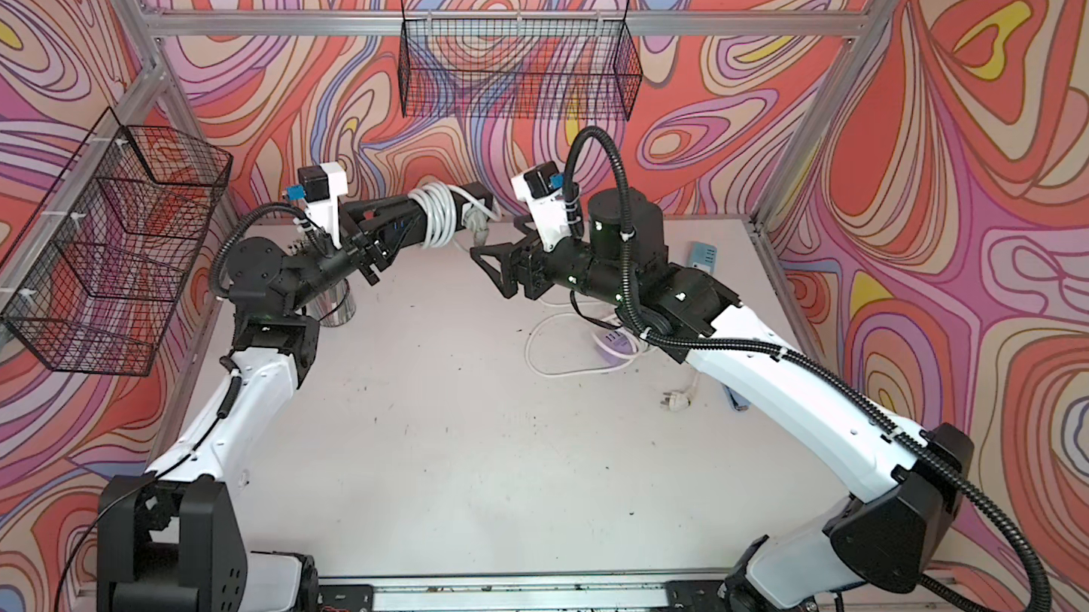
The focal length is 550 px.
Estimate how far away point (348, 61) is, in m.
0.987
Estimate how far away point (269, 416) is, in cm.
55.2
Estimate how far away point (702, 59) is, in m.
0.991
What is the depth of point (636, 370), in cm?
98.4
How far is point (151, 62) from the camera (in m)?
0.932
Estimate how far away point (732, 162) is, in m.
1.160
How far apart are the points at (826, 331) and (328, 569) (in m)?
0.977
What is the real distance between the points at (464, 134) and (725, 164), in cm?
55.6
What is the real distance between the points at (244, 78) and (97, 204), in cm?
36.2
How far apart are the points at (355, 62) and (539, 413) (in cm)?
69.9
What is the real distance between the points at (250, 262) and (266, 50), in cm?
56.3
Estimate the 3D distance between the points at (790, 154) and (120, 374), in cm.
122.3
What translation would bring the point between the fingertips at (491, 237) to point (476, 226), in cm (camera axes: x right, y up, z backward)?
-1.8, 1.5, -0.9
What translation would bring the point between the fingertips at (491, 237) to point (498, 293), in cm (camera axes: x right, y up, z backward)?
0.7, -6.9, 5.2
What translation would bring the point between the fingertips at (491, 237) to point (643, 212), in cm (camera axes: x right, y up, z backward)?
13.6, 1.2, 18.8
